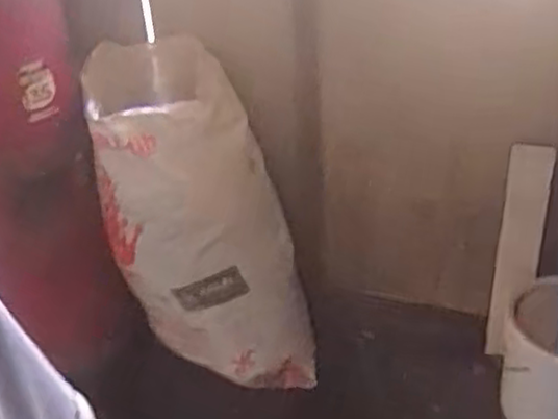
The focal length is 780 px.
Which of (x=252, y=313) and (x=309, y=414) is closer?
(x=252, y=313)

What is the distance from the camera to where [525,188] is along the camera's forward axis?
69.77 inches

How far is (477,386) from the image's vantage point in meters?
2.026

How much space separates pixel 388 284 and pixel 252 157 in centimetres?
66.0

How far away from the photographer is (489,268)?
1873 millimetres

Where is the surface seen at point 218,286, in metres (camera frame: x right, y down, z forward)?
(-0.134, 0.168, 1.715)

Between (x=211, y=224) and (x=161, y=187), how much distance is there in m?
0.138

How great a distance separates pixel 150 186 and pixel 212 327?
0.343m

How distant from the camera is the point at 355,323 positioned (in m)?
2.196

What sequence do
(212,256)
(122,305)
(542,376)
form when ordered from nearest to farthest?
(542,376) < (212,256) < (122,305)

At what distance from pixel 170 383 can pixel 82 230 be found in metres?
0.471

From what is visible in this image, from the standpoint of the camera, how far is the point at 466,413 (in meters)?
2.037

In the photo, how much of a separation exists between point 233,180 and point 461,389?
33.35 inches

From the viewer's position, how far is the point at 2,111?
163.6 centimetres

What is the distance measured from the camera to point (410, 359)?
2.107m

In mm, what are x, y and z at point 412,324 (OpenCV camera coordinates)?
(356, 306, 2087)

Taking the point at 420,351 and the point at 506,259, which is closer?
the point at 506,259

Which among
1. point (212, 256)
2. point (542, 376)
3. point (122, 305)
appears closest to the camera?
point (542, 376)

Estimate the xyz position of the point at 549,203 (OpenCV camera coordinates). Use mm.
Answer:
(599, -13, 1745)

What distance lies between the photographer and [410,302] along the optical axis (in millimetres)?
2082

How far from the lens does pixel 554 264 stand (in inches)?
67.15

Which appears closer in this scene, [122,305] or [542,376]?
[542,376]

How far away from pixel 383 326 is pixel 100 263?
779 mm
